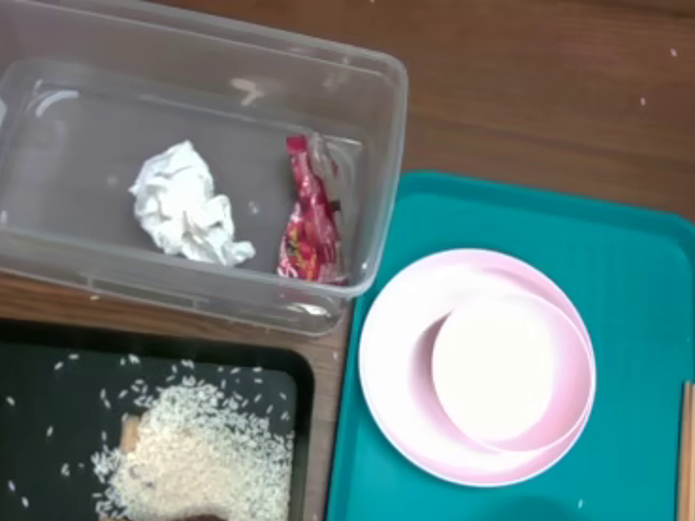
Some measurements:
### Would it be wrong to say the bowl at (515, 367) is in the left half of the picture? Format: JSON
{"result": "yes"}

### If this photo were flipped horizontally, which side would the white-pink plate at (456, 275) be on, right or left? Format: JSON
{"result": "left"}

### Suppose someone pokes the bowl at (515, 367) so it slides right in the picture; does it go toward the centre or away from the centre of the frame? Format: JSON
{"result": "away from the centre"}

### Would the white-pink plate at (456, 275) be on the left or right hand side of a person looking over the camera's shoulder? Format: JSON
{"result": "right"}

